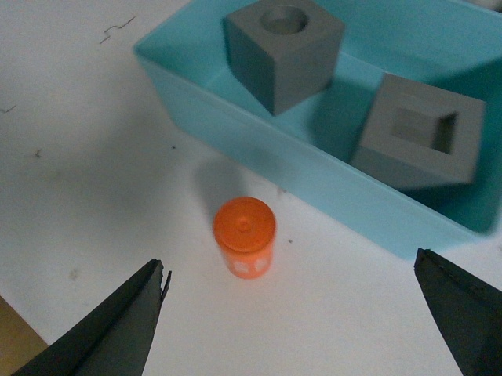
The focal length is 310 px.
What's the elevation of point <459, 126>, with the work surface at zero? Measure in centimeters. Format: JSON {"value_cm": 8.3}
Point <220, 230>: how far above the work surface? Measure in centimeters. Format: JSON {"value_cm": 8.3}
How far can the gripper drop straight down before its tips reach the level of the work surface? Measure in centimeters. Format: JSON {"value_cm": 19.6}
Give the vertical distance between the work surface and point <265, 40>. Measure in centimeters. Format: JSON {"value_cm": 8.8}
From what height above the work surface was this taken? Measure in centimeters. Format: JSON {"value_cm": 29.6}
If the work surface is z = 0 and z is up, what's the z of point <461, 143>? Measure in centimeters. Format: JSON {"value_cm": 8.3}
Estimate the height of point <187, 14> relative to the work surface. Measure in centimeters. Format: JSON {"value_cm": 10.0}
